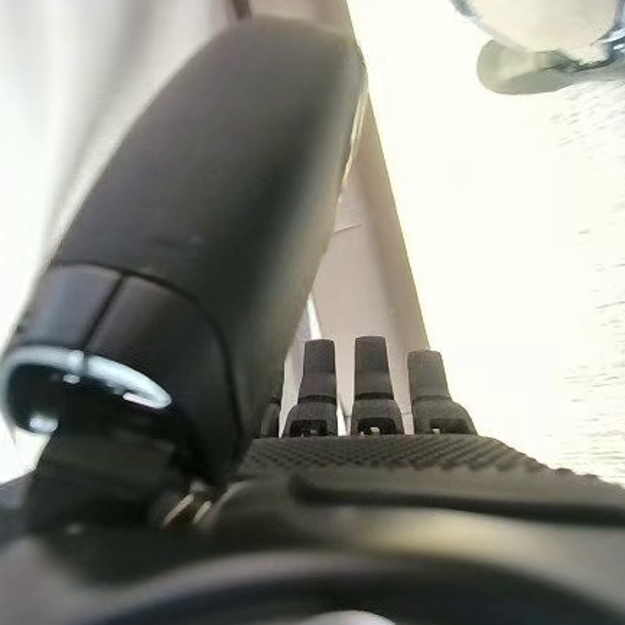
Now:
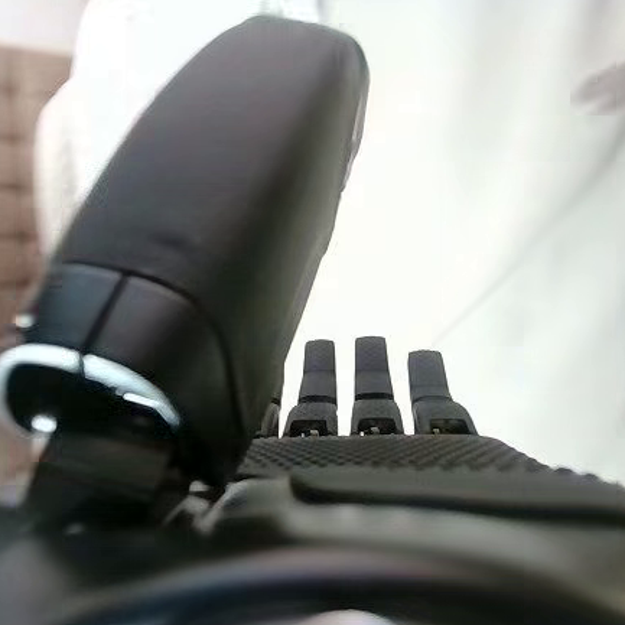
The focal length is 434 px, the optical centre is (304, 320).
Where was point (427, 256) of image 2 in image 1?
[51, 144]
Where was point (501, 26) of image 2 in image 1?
out of view
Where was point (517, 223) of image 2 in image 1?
[102, 97]
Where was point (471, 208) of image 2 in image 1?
[66, 93]
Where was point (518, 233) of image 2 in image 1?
[106, 105]
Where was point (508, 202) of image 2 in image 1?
[91, 82]
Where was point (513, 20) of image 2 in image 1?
out of view
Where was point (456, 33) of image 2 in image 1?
out of view
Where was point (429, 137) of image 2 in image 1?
[21, 43]
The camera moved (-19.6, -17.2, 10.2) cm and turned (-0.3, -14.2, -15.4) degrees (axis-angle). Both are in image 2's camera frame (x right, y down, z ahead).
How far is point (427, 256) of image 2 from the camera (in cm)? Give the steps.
Match in image 1: (51, 144)
Lens distortion: small
Without the rotation = (51, 144) rotated by (0.3, 14.2, 15.4) degrees = (227, 115)
Parallax in x = 227 - 427 = -200 px
Pixels from centre = 227 - 304 = -77 px
Depth = (focal length * move right - pixels from centre * move ahead) / parallax = (434 * (-19.6) - (-77) * 10.2) / (-200) = (-8506.4 - (-785.4)) / (-200) = -7721 / (-200) = 38.6 cm
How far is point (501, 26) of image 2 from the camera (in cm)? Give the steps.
Match in image 1: out of view, so can't triangulate
Estimated depth: about 35.7 cm
